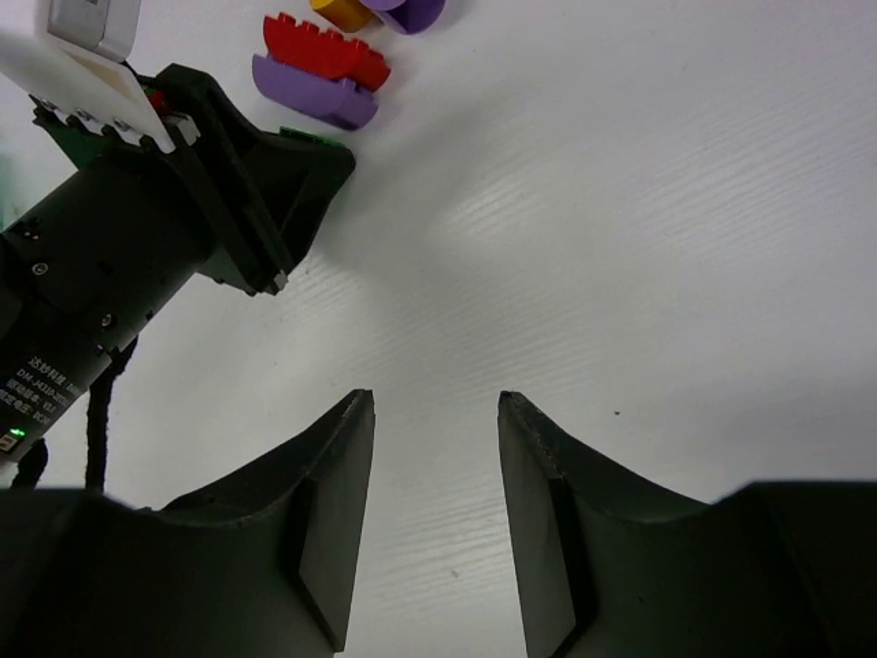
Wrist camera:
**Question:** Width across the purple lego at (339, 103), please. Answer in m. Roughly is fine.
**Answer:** 0.02m.

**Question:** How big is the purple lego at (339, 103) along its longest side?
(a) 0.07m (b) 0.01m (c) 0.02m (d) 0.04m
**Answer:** a

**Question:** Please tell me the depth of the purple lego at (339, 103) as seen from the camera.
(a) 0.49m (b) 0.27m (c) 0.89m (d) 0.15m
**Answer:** b

